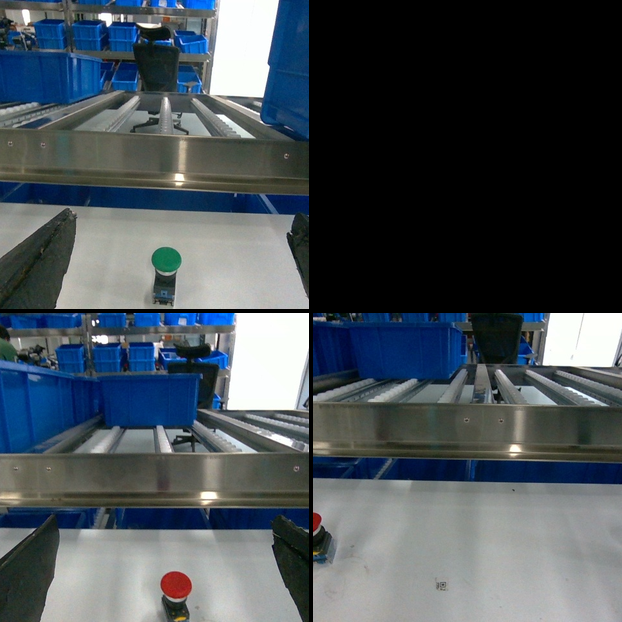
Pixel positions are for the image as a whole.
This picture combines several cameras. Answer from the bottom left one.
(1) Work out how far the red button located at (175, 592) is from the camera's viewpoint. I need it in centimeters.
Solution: About 31cm.
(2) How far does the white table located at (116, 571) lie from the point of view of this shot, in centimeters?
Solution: Looks like 42cm.
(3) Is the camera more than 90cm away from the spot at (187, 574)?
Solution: no
